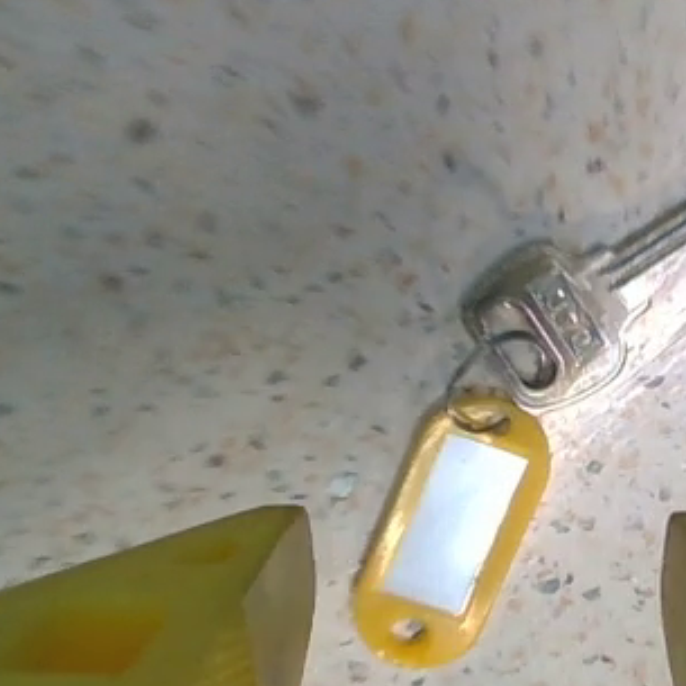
- The key @ (x=556, y=304) gets reached by a sideways scan starting at the image centre if the scan goes which way, left or right?
- right
- If arms enter from the left and right edges of the photo and the nearer arm always does the grasp, should the right arm take the key @ (x=556, y=304)?
- yes
- If the left and right halves of the photo were swapped, would the tag @ (x=457, y=518) end up in the left half?
- yes
